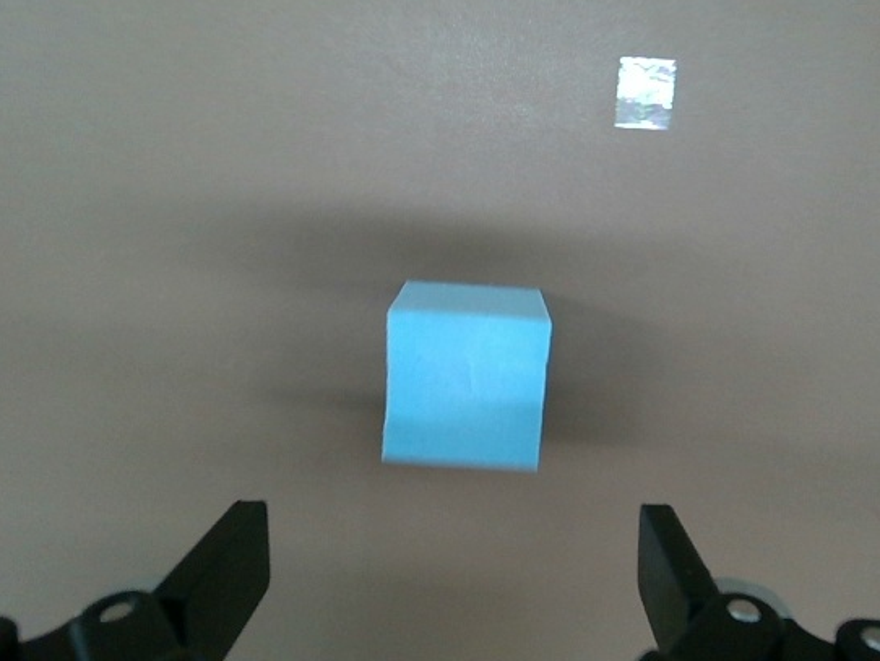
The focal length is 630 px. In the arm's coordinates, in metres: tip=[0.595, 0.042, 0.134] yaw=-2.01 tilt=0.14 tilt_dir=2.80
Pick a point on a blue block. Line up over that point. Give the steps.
Blue block: at (466, 377)
Going straight down, the gripper lands at: (464, 402)
Error right in the picture ≈ 0.001 m
Error up in the picture ≈ 0.009 m
Picture right, in the arm's axes = (cos(yaw), sin(yaw)) = (cos(-2.01), sin(-2.01)) = (-0.425, -0.905)
Picture up, in the arm's axes = (-sin(yaw), cos(yaw)) = (0.905, -0.425)
Move = error right × picture right + error up × picture up = 0.001 × (-0.425, -0.905) + 0.009 × (0.905, -0.425) = (0.008, -0.005) m
New position = tip + move = (0.595, 0.042) + (0.008, -0.005) = (0.603, 0.037) m
Distance to move = √(0.008² + (-0.005)²) = 0.009 m
Lined up before the move (within 0.02 m)? 0.009 < 0.02, so yes
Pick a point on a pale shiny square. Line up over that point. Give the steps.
Pale shiny square: at (648, 95)
Going straight down, the gripper lands at: (464, 402)
Error right in the picture ≈ 0.083 m
Error up in the picture ≈ 0.113 m
Picture right, in the arm's axes = (cos(yaw), sin(yaw)) = (cos(-2.01), sin(-2.01)) = (-0.425, -0.905)
Picture up, in the arm's axes = (-sin(yaw), cos(yaw)) = (0.905, -0.425)
Move = error right × picture right + error up × picture up = 0.083 × (-0.425, -0.905) + 0.113 × (0.905, -0.425) = (0.067, -0.123) m
New position = tip + move = (0.595, 0.042) + (0.067, -0.123) = (0.662, -0.081) m
Distance to move = √(0.067² + (-0.123)²) = 0.140 m
Lined up before the move (within 0.02 m)? 0.140 ≥ 0.02, so no
